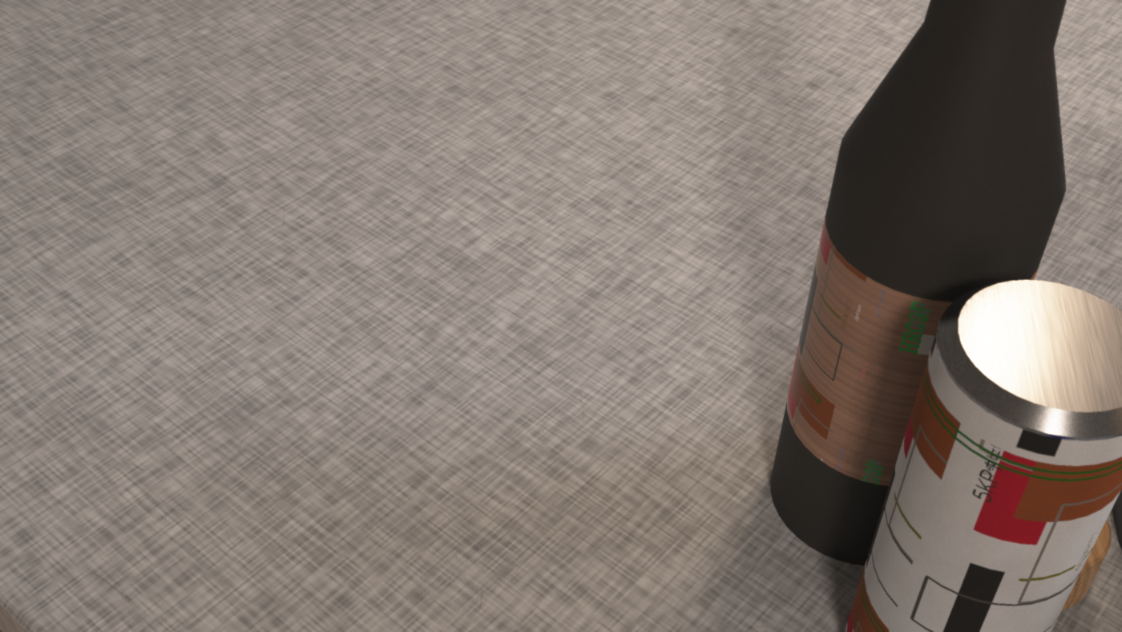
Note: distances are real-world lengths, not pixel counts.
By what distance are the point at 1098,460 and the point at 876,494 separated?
0.109 m

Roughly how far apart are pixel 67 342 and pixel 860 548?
29.8 centimetres

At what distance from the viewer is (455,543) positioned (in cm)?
42.0

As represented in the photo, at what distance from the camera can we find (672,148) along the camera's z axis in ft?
1.933

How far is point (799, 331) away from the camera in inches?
19.69

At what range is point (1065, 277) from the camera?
0.529 metres

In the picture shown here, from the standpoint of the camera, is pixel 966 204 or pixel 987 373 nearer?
pixel 987 373

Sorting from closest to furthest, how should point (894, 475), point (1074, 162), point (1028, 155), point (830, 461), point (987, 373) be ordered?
point (987, 373) < point (1028, 155) < point (894, 475) < point (830, 461) < point (1074, 162)

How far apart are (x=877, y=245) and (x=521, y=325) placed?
0.619ft

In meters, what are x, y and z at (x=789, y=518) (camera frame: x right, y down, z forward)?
(0.076, 0.067, 0.425)

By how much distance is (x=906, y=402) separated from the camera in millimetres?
366

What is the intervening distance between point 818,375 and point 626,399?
104 mm

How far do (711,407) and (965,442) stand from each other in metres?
0.172

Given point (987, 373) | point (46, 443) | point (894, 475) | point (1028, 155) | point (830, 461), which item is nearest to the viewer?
point (987, 373)

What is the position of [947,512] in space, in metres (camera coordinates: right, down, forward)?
(0.095, 0.048, 0.316)

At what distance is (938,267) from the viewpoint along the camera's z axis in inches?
13.12

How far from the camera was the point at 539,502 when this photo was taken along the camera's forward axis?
434mm

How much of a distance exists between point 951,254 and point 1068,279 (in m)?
0.226

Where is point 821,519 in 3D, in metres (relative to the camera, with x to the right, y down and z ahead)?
(0.083, 0.065, 0.412)

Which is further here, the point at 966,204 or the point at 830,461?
the point at 830,461

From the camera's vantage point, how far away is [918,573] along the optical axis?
0.335 metres

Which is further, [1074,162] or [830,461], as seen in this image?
[1074,162]

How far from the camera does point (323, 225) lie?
1.774ft
